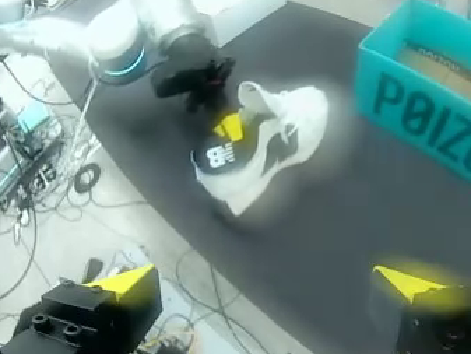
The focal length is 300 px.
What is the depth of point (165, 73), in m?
0.419
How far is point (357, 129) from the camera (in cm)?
54.8
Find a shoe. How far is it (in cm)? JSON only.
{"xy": [276, 129], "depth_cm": 45.1}
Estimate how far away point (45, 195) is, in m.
1.503
